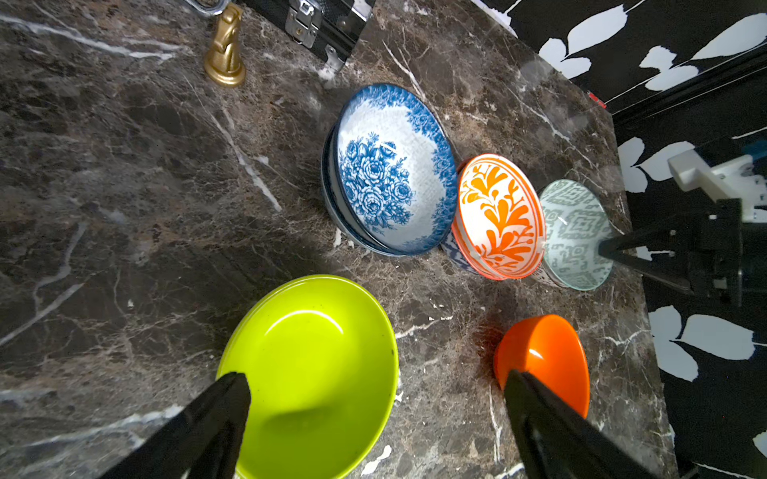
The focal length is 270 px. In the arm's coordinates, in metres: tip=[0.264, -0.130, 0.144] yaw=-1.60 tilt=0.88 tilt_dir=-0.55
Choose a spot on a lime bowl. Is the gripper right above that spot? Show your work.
Lime bowl: at (312, 343)
Going straight down, the gripper lands at: (291, 346)
Error right in the image ≈ 0.016 m
Error up in the image ≈ 0.000 m
Image right, in the arm's axes = (cos(yaw), sin(yaw)) = (cos(-1.60), sin(-1.60)) = (-0.029, -1.000)
Image up, in the arm's axes = (-sin(yaw), cos(yaw)) = (1.000, -0.029)
Move = error right · image right + error up · image up = 0.016 · (-0.029, -1.000) + 0.000 · (1.000, -0.029) = (0.000, -0.016) m
New position = tip + move = (0.264, -0.130) + (0.000, -0.016) = (0.264, -0.146) m
Length of the move = √(0.000² + (-0.016)²) = 0.016 m
Lined up (within 0.02 m)? 0.016 < 0.02, so yes
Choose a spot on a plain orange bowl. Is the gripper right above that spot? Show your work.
Plain orange bowl: at (539, 348)
Going straight down, the gripper lands at: (291, 346)
Error right in the image ≈ 0.280 m
Error up in the image ≈ -0.019 m
Image right, in the arm's axes = (cos(yaw), sin(yaw)) = (cos(-1.60), sin(-1.60)) = (-0.029, -1.000)
Image up, in the arm's axes = (-sin(yaw), cos(yaw)) = (1.000, -0.029)
Move = error right · image right + error up · image up = 0.280 · (-0.029, -1.000) + (-0.019) · (1.000, -0.029) = (-0.027, -0.279) m
New position = tip + move = (0.264, -0.130) + (-0.027, -0.279) = (0.237, -0.409) m
Length of the move = √((-0.027)² + (-0.279)²) = 0.280 m
Lined up (within 0.02 m)? 0.280 ≥ 0.02, so no
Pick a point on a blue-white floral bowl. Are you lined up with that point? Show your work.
Blue-white floral bowl: at (395, 163)
Going straight down, the gripper lands at: (291, 346)
Error right in the image ≈ 0.076 m
Error up in the image ≈ 0.143 m
Image right, in the arm's axes = (cos(yaw), sin(yaw)) = (cos(-1.60), sin(-1.60)) = (-0.029, -1.000)
Image up, in the arm's axes = (-sin(yaw), cos(yaw)) = (1.000, -0.029)
Move = error right · image right + error up · image up = 0.076 · (-0.029, -1.000) + 0.143 · (1.000, -0.029) = (0.141, -0.080) m
New position = tip + move = (0.264, -0.130) + (0.141, -0.080) = (0.405, -0.210) m
Length of the move = √(0.141² + (-0.080)²) = 0.162 m
Lined up (within 0.02 m)? 0.162 ≥ 0.02, so no
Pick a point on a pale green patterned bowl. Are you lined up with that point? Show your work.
Pale green patterned bowl: at (573, 266)
Going straight down, the gripper lands at: (291, 346)
Error right in the image ≈ 0.312 m
Error up in the image ≈ 0.067 m
Image right, in the arm's axes = (cos(yaw), sin(yaw)) = (cos(-1.60), sin(-1.60)) = (-0.029, -1.000)
Image up, in the arm's axes = (-sin(yaw), cos(yaw)) = (1.000, -0.029)
Move = error right · image right + error up · image up = 0.312 · (-0.029, -1.000) + 0.067 · (1.000, -0.029) = (0.058, -0.314) m
New position = tip + move = (0.264, -0.130) + (0.058, -0.314) = (0.322, -0.444) m
Length of the move = √(0.058² + (-0.314)²) = 0.319 m
Lined up (within 0.02 m)? 0.319 ≥ 0.02, so no
